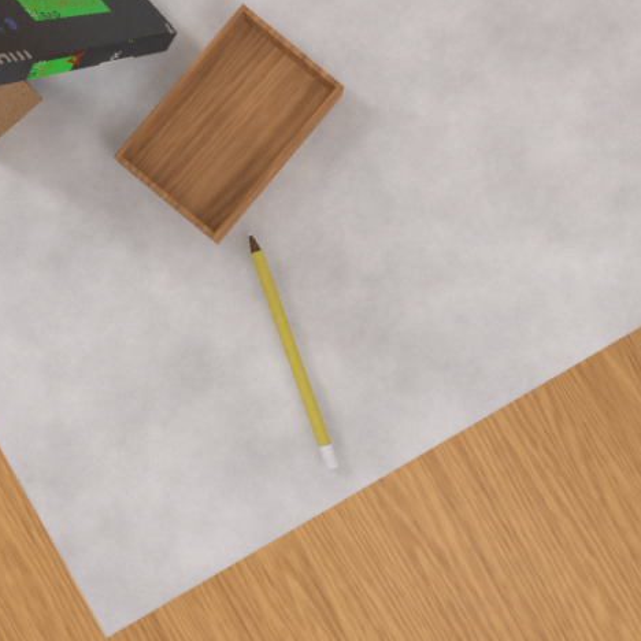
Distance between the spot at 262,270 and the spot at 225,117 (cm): 9.3
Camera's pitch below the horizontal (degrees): 86
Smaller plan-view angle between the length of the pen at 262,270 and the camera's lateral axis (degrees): 70
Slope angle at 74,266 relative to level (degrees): 0
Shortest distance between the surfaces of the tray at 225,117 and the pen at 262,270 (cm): 0.9
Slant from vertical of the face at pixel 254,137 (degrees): 90
